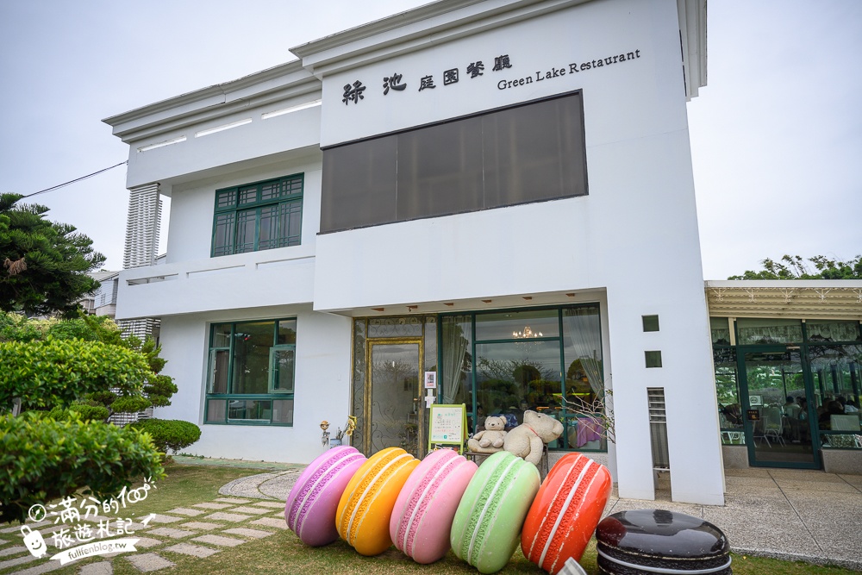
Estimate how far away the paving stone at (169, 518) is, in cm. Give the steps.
Endpoints: (152, 518), (183, 520)
Real size ≈ 33.2 cm
Apparent size = sqrt((183 - 152)^2 + (520 - 518)^2) = 31 px
Focal length ≈ 540 px
Depth = focal length * real size / apparent size = 540 * 33.2 / 31 = 578.3 cm
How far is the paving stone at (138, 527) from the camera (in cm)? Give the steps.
Endpoints: (125, 533), (145, 524)
Real size ≈ 22.3 cm
Apparent size = sqrt((145 - 125)^2 + (533 - 524)^2) = 22 px
Depth = focal length * real size / apparent size = 540 * 22.3 / 22 = 547.4 cm
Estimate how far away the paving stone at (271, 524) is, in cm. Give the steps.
Endpoints: (250, 522), (288, 528)
Real size ≈ 40.5 cm
Apparent size = sqrt((288 - 250)^2 + (528 - 522)^2) = 38 px
Depth = focal length * real size / apparent size = 540 * 40.5 / 38 = 575.5 cm
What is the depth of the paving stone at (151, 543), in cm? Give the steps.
Endpoints: (137, 542), (161, 543)
Real size ≈ 22.1 cm
Apparent size = sqrt((161 - 137)^2 + (543 - 542)^2) = 24 px
Depth = focal length * real size / apparent size = 540 * 22.1 / 24 = 497.2 cm
